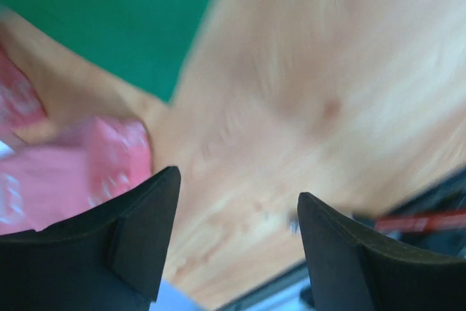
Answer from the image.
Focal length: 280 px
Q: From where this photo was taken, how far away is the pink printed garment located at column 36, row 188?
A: Around 21.0 cm
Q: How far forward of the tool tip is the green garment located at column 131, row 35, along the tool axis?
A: Around 15.9 cm
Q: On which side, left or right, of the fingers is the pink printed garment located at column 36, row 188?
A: Left
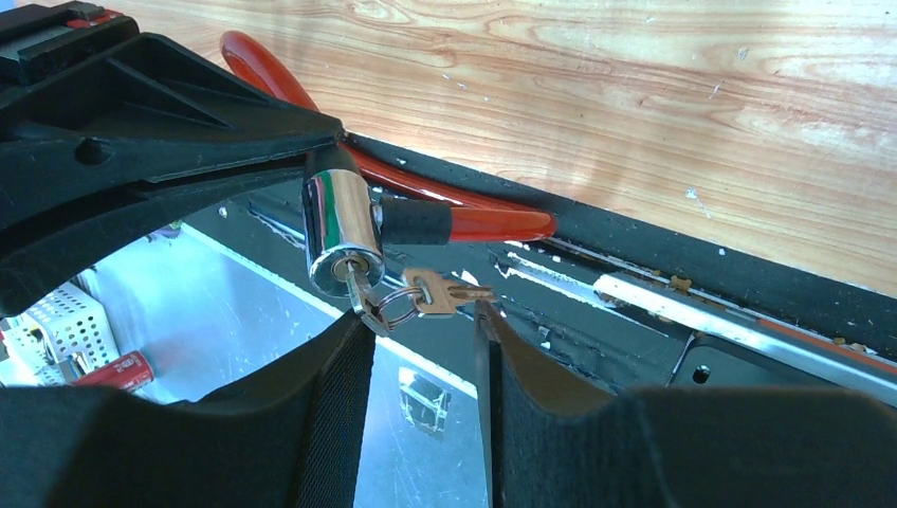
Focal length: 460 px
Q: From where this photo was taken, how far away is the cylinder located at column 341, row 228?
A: Around 14.3 cm
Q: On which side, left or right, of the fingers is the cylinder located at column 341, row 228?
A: Left
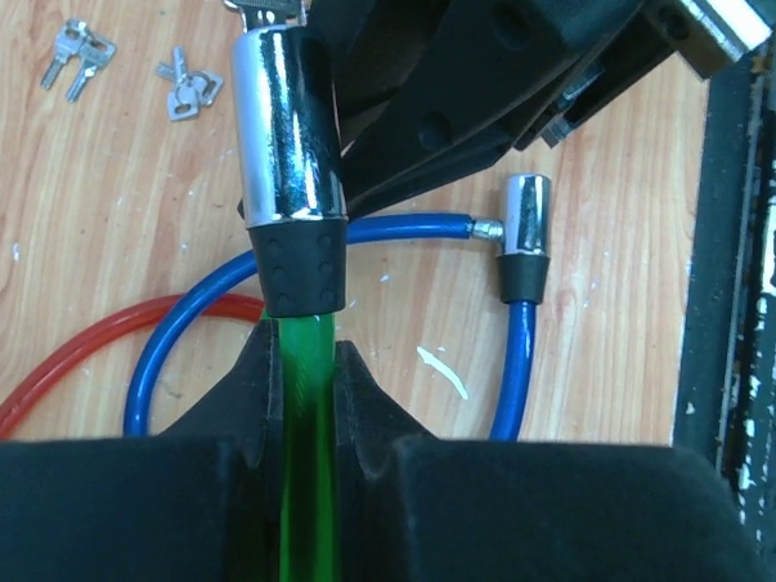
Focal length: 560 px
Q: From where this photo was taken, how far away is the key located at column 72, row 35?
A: Around 31.9 cm
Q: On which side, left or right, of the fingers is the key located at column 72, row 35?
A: Left
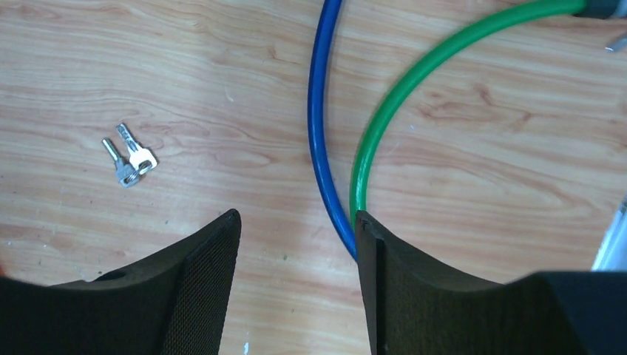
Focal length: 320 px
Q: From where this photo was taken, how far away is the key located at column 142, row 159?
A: Around 24.9 cm
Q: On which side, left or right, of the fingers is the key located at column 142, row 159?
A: Left
